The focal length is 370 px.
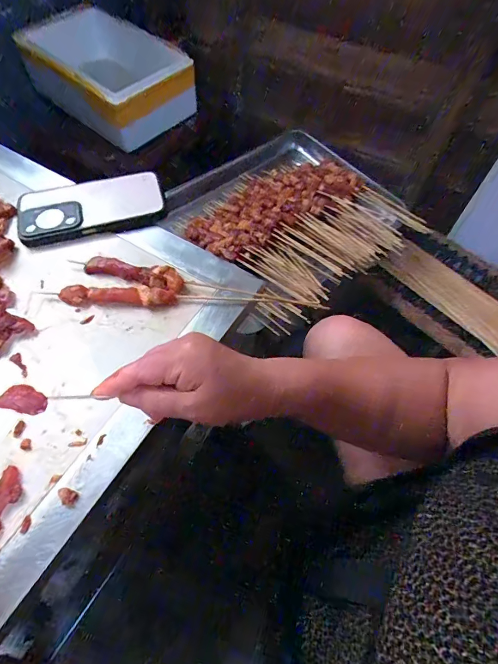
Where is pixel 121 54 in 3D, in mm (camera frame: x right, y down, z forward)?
(-341, -745, 991)

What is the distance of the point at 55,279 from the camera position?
0.403 meters

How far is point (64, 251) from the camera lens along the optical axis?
422 millimetres

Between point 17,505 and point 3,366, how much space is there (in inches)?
5.12

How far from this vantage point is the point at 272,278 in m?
0.609

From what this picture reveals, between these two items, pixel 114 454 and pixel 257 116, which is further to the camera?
pixel 257 116

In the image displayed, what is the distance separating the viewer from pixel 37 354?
1.180 ft

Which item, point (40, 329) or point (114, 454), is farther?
point (40, 329)

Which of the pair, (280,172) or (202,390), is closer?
(202,390)

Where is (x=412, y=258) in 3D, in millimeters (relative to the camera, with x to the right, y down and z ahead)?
(330, -148, 748)

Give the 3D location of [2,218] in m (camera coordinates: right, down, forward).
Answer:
(-0.289, -0.133, 0.433)

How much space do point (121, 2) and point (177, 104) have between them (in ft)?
0.933

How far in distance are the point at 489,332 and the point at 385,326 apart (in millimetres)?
190

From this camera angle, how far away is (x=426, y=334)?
2.261 feet

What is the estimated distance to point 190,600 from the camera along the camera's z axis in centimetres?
34.8

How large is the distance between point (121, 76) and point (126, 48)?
96 millimetres

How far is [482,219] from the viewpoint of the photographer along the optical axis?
2.447ft

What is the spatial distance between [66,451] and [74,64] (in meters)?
1.208

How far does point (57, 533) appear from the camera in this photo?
286mm

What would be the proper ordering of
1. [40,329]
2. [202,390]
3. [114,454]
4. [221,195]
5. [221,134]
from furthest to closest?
1. [221,134]
2. [221,195]
3. [40,329]
4. [114,454]
5. [202,390]

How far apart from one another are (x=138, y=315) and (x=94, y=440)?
0.425 ft

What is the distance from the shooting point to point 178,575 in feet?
1.172

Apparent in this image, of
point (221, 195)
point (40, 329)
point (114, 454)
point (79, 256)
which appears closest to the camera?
point (114, 454)
